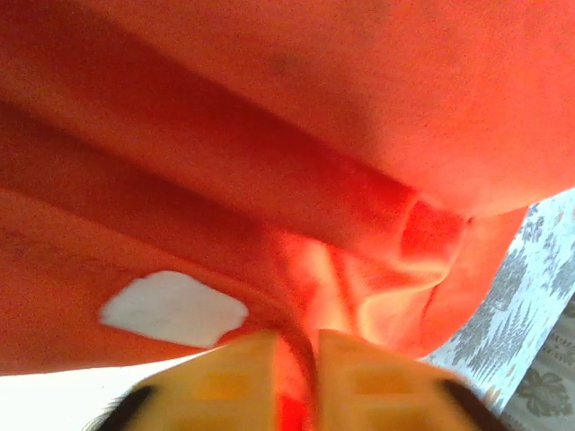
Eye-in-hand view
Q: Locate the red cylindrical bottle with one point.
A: Not in view
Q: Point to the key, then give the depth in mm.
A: Not visible
